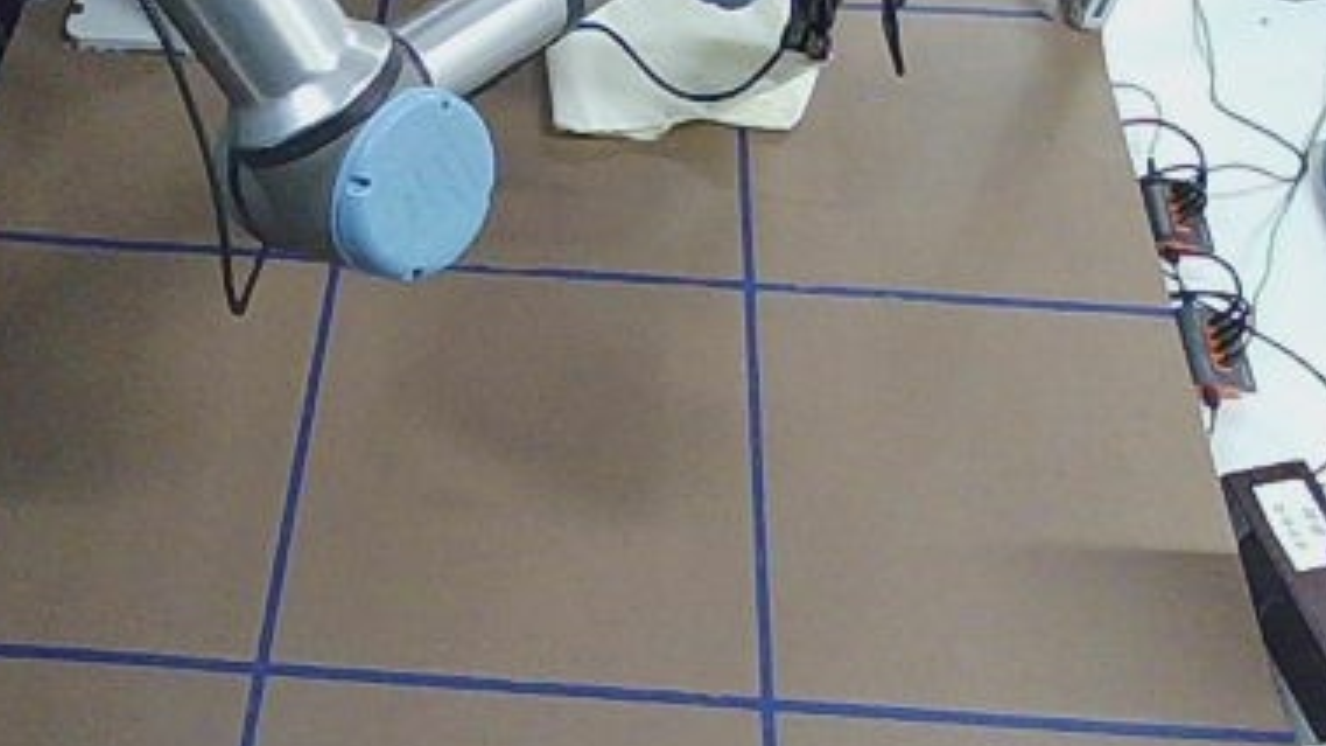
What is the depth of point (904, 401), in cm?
115.9
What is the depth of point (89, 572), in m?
1.064
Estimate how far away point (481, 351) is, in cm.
118.7
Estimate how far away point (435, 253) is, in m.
0.780
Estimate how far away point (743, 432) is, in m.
1.141
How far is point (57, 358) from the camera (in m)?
1.185
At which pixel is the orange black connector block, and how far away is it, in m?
(1177, 208), 1.375 m
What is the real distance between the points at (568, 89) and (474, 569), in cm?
53.2
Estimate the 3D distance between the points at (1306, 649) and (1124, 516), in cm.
18.5
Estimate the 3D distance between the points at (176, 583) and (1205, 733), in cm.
81.3
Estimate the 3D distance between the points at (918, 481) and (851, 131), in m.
0.407
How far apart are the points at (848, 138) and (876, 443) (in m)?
0.361
